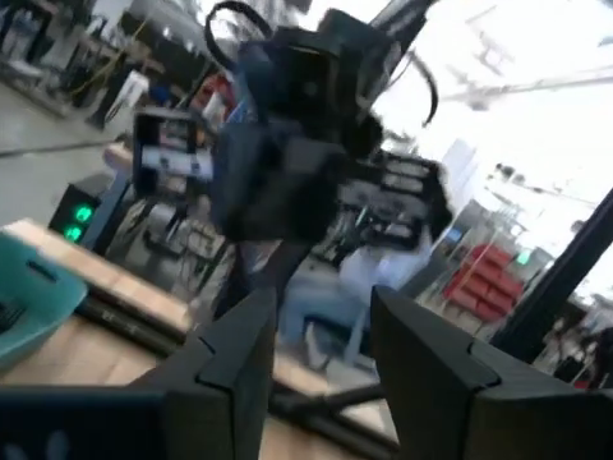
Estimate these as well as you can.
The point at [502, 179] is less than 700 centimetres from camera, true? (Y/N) Y
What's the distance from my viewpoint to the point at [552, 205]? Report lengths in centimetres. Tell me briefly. The z-distance from the camera to the point at [552, 205] is 431.6 centimetres.
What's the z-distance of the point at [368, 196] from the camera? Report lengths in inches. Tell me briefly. The estimated depth of the point at [368, 196] from the camera is 9.6 inches.
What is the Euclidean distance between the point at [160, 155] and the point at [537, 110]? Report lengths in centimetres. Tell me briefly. The point at [160, 155] and the point at [537, 110] are 471.0 centimetres apart.
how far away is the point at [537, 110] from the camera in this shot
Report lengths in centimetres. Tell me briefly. The point at [537, 110] sits 415.6 centimetres from the camera.
